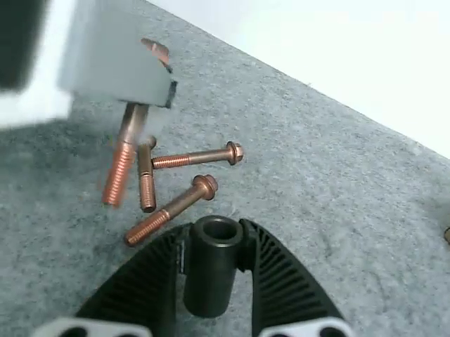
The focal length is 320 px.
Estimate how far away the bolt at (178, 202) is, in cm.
21.8
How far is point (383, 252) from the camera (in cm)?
24.0
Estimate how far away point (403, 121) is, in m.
0.392
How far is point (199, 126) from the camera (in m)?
0.302
